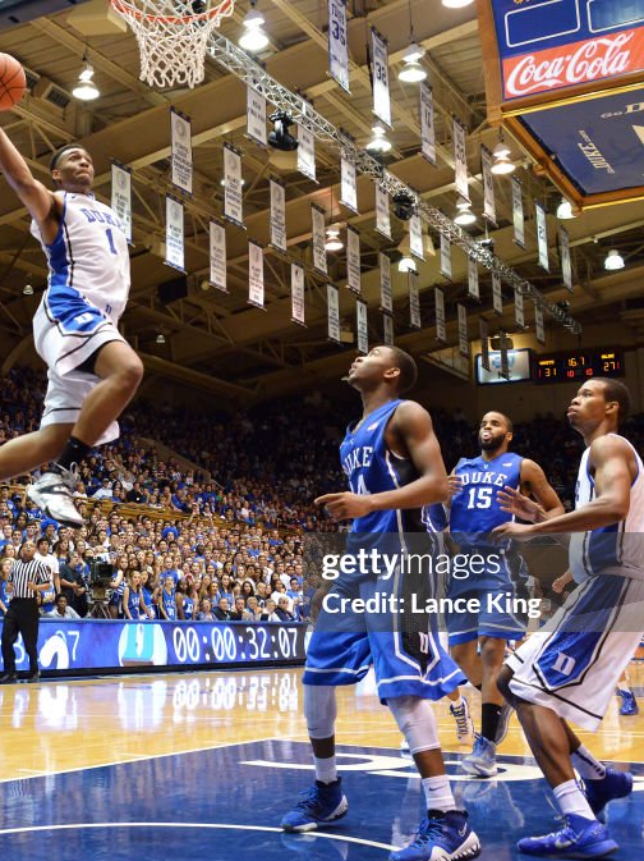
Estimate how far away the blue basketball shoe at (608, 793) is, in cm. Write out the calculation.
Edges: (587, 801), (632, 777)
Real size across the line of sight ≈ 21.4 cm
Size in the image = √((632 − 587)² + (801 − 777)²) = 51 px
Focal length ≈ 1060 px
Depth = focal length × real size ÷ size in the image = 1060 × 21.4 ÷ 51 = 444.8 cm
